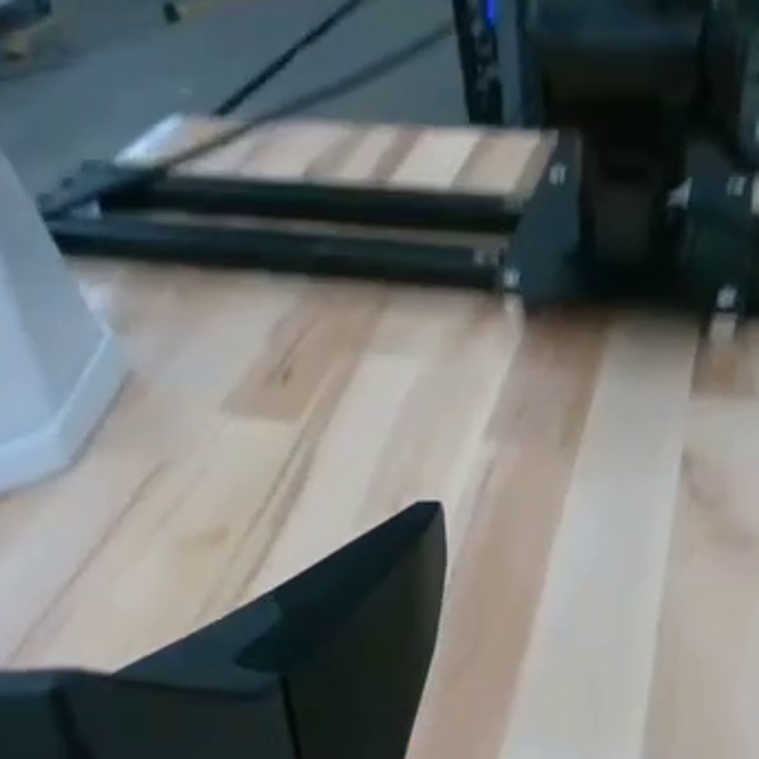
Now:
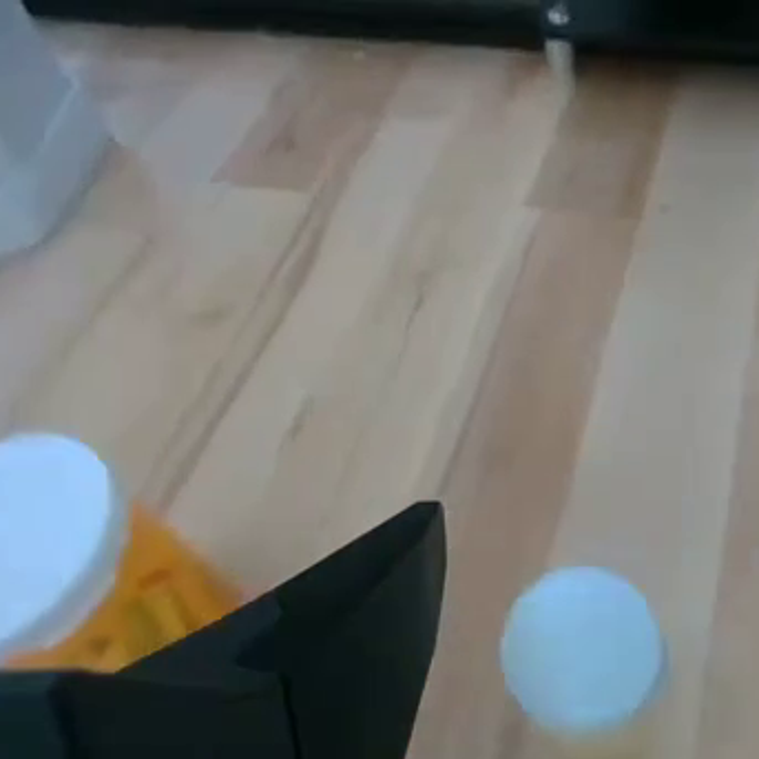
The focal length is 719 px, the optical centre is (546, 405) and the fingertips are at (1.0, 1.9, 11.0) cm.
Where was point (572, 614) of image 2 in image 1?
out of view
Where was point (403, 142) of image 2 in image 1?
[382, 376]
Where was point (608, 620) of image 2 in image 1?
out of view
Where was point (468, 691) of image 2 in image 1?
out of view
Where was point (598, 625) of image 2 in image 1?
out of view
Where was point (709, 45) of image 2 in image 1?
[635, 301]
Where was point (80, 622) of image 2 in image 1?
out of view
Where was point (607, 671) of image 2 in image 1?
out of view
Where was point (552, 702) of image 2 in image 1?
out of view
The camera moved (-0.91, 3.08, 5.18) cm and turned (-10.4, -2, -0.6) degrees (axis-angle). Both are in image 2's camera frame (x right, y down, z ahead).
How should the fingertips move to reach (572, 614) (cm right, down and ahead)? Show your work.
Same point in image 1: out of view, so can't triangulate
Depth ≈ 11.9 cm
Right of the camera = (x − centre x) × depth / focal length = (572 − 546) × 11.9 / 719 = 0.4 cm
Down from the camera = (y − centre y) × depth / focal length = (614 − 405) × 11.9 / 719 = 3.5 cm
Offset = (right, down, depth) − fingertips = (0.4, 3.5, 11.9) − (1.0, 1.9, 11.0) = (-0.6, 1.6, 0.9) cm
Is that point where the fingertips would close? maybe
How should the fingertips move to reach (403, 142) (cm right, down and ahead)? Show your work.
Same point in image 1: (382, 376)
Lens distortion: small
Without the rotation = (382, 376) rotated by (10.4, 2, 0.6) degrees = (406, 242)
Disparity in y = 242 − 142 = 100 px
Pixels from centre = 242 − 405 = -163 px
Depth = (focal length × move down − pixels from centre × move ahead) / disparity = (719 × 3.08 − (-163) × 5.18) / 100 = (2214.52 − (-844.34)) / 100 = 3058.86 / 100 = 30.6 cm
Right of the camera = (x − centre x) × depth / focal length = (403 − 546) × 30.6 / 719 = -6.1 cm
Down from the camera = (y − centre y) × depth / focal length = (142 − 405) × 30.6 / 719 = -11.2 cm
Offset = (right, down, depth) − fingertips = (-6.1, -11.2, 30.6) − (1.0, 1.9, 11.0) = (-7.1, -13.1, 19.6) cm
Is that point where the fingertips would close? no
